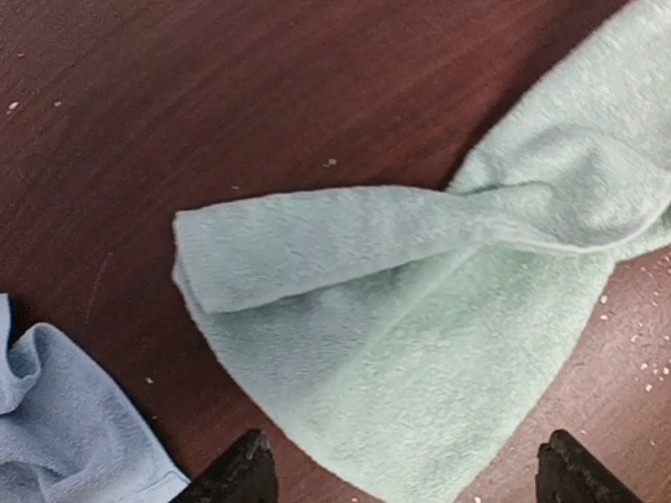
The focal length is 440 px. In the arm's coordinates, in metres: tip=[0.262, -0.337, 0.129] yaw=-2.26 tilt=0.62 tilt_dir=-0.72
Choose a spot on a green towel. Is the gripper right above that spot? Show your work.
Green towel: pixel (397, 323)
Spot straight below the gripper: (400, 382)
Error right in the image ≈ -0.002 m
Error up in the image ≈ 0.029 m
Image right, in the arm's axes = (cos(yaw), sin(yaw)) = (cos(-2.26), sin(-2.26)) = (-0.636, -0.772)
Image up, in the arm's axes = (-sin(yaw), cos(yaw)) = (0.772, -0.636)
Move = error right · image right + error up · image up = -0.002 · (-0.636, -0.772) + 0.029 · (0.772, -0.636) = (0.024, -0.017) m
Target = tip + move = (0.262, -0.337) + (0.024, -0.017) = (0.286, -0.354) m
Length of the move = √(0.024² + (-0.017)²) = 0.029 m
Lined up (within 0.02 m)? 0.029 ≥ 0.02, so no
